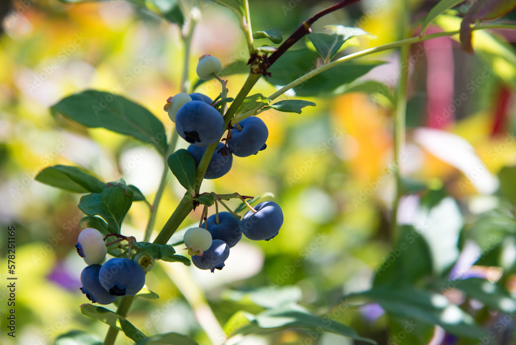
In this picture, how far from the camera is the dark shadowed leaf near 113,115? I'd estimate 22.6 centimetres.
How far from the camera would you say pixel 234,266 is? 34.8 centimetres or so.
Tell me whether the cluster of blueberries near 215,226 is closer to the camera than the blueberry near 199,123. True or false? false
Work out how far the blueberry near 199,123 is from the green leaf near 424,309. About 13.7 centimetres.
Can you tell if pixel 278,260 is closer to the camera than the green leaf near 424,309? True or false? false
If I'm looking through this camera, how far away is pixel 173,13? 25.4 centimetres, roughly.
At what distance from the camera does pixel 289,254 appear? About 35.4 centimetres from the camera.
